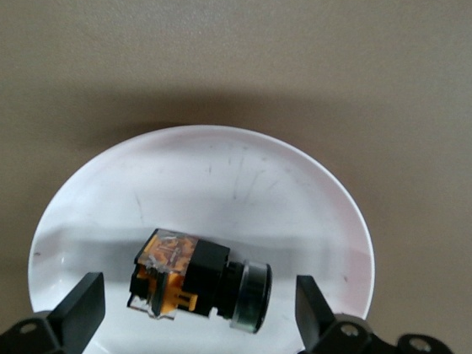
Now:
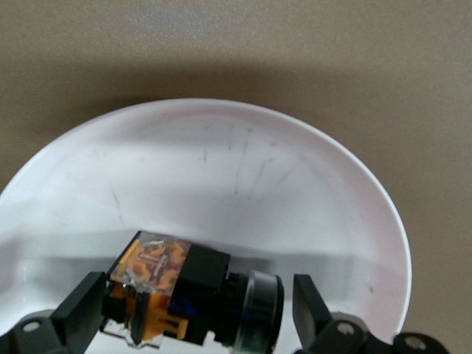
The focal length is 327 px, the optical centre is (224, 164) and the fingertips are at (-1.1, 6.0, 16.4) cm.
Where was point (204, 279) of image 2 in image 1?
[209, 264]
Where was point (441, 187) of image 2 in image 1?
[398, 194]
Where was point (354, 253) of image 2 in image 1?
[329, 247]
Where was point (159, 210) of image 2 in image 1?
[173, 211]
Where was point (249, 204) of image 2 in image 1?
[244, 206]
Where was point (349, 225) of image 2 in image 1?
[324, 224]
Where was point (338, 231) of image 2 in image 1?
[316, 229]
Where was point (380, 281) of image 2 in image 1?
[351, 272]
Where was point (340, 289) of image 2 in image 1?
[319, 278]
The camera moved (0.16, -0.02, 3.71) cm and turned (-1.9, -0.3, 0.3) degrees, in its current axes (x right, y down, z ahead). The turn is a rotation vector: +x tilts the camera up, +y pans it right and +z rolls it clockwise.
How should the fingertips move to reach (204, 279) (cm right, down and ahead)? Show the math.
Match in image 1: (209, 264)
Lens distortion: small
With the camera's turn undone = (209, 264) rotated by (1.9, 0.3, -0.3) degrees = (211, 252)
Disparity in y = 252 - 279 = -27 px
Pixels from centre = 252 - 164 = 88 px
Depth = (focal length * move down - pixels from centre * move ahead) / disparity = (327 * (-0.02) - 88 * 3.71) / (-27) = (-6.54 - 326.48) / (-27) = -333.02 / (-27) = 12.3 cm
Right of the camera = (x - centre x) * depth / focal length = (204 - 224) * 12.3 / 327 = -0.8 cm
Down from the camera = (y - centre y) * depth / focal length = (279 - 164) * 12.3 / 327 = 4.3 cm
Offset = (right, down, depth) - fingertips = (-0.8, 4.3, 12.3) - (-1.1, 6.0, 16.4) = (0.3, -1.7, -4.1) cm
Is that point where the fingertips would close? no
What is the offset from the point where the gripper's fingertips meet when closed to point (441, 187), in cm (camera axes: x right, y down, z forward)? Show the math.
Match in image 1: (398, 194)
Lens distortion: small
With the camera's turn undone = (398, 194) rotated by (1.9, 0.3, -0.3) degrees = (400, 182)
Disparity in x = 400 - 441 = -41 px
Pixels from centre = 400 - 224 = 176 px
Depth = (focal length * move right - pixels from centre * move ahead) / disparity = (327 * 0.16 - 176 * 3.71) / (-41) = (52.32 - 652.96) / (-41) = -600.64 / (-41) = 14.6 cm
Right of the camera: about 9.8 cm
Down from the camera: about 1.1 cm
Offset = (right, down, depth) - fingertips = (9.8, 1.1, 14.6) - (-1.1, 6.0, 16.4) = (10.9, -4.9, -1.8) cm
Is that point where the fingertips would close? no
